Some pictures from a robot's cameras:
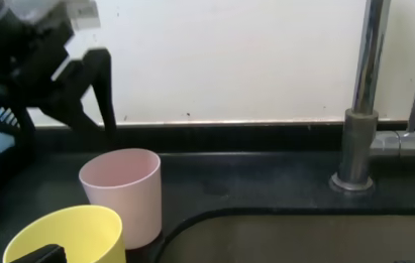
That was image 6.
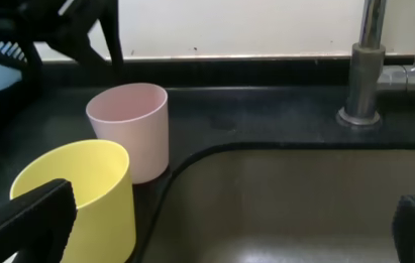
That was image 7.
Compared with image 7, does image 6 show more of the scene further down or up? up
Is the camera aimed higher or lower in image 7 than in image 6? lower
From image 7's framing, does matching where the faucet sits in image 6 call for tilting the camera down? no
